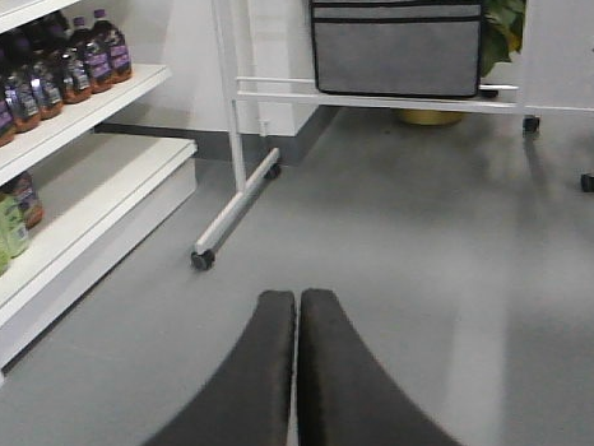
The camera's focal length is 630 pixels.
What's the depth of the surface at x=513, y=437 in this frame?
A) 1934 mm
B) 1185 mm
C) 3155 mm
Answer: B
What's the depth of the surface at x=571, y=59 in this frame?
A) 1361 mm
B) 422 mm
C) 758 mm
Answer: A
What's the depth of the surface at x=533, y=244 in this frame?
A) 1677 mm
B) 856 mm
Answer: A
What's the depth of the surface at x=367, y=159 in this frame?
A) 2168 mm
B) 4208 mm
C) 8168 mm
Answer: A
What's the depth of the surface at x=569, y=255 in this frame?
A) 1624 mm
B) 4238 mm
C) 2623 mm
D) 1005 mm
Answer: A
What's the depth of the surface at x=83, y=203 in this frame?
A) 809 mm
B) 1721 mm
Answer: B
